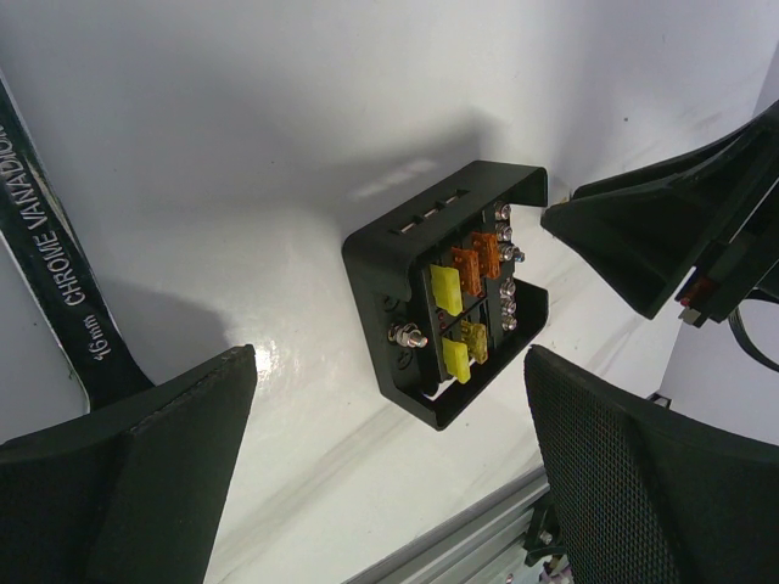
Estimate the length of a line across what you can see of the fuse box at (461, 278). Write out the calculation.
True size ≈ 8.9 cm
Opposite edges: (436, 184), (490, 381)
Size in pixels = sqrt((490 - 436)^2 + (381 - 184)^2) = 204 px
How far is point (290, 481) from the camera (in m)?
0.193
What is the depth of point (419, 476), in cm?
26.2
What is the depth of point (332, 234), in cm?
17.0
